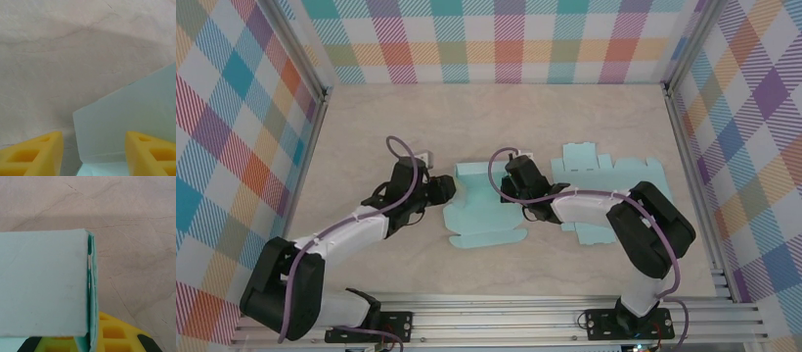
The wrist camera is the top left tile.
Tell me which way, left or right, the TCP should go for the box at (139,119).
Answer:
Looks like right.
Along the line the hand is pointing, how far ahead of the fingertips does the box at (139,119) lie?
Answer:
Approximately 7 mm.
